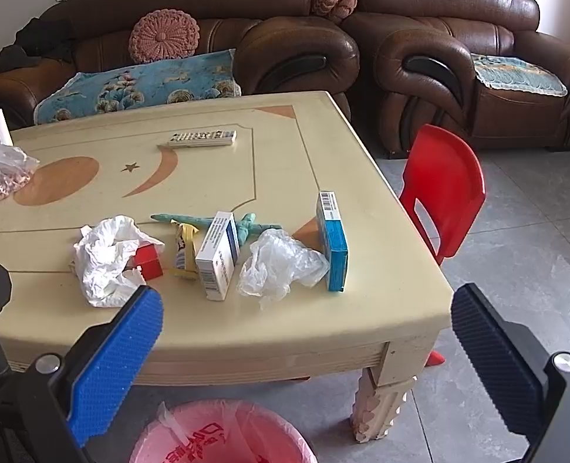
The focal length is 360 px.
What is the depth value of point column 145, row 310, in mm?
about 112 millimetres
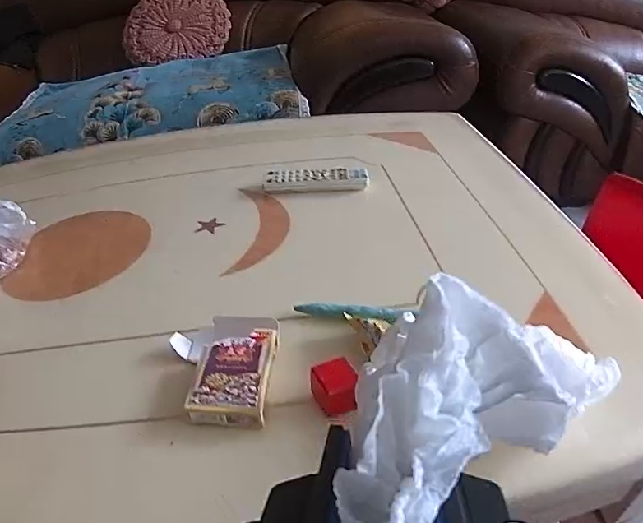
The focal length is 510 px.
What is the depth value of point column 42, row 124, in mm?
about 1246 millimetres
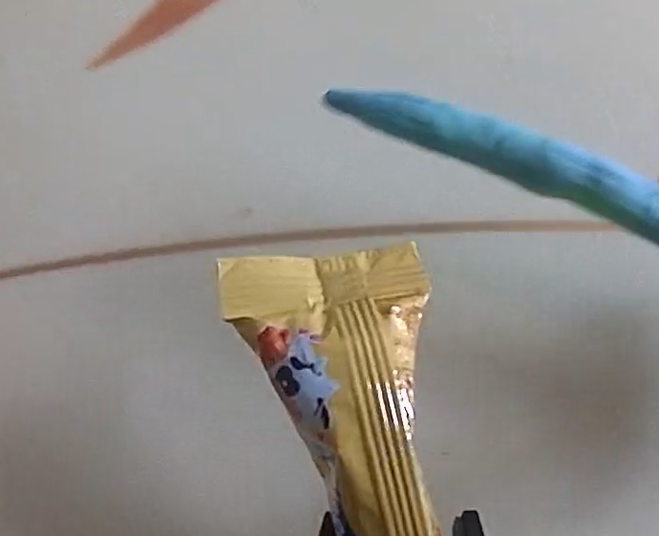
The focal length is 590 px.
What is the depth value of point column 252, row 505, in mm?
about 148 millimetres
